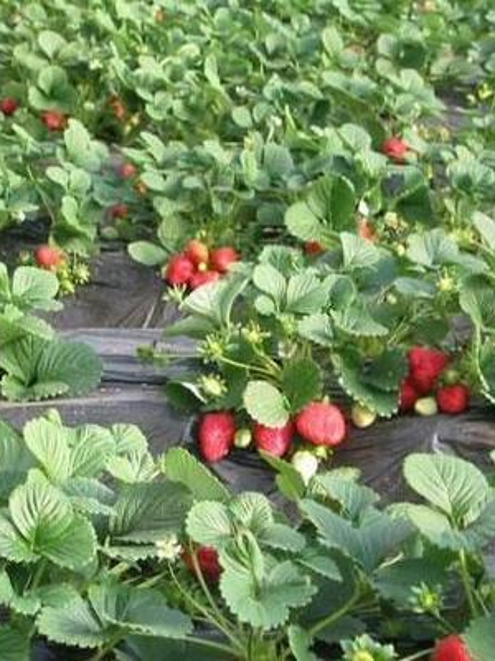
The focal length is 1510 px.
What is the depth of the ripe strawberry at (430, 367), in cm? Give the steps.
Endpoints: (424, 346), (424, 394)
True size ≈ 10.5 cm
Size in pixels = 394 - 346 = 48 px
Distance from the camera = focal length * true size / size in pixels = 1510 * 10.5 / 48 = 330.3 cm
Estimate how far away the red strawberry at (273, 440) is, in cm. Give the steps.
Endpoints: (253, 437), (293, 437)
True size ≈ 8.5 cm
Size in pixels = 293 - 253 = 40 px
Distance from the camera = focal length * true size / size in pixels = 1510 * 8.5 / 40 = 320.9 cm
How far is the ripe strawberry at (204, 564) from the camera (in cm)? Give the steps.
Endpoints: (181, 558), (218, 558)
True size ≈ 5.8 cm
Size in pixels = 218 - 181 = 37 px
Distance from the camera = focal length * true size / size in pixels = 1510 * 5.8 / 37 = 236.7 cm
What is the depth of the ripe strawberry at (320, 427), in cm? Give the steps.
Endpoints: (294, 424), (347, 424)
True size ≈ 11.3 cm
Size in pixels = 347 - 294 = 53 px
Distance from the camera = focal length * true size / size in pixels = 1510 * 11.3 / 53 = 321.9 cm
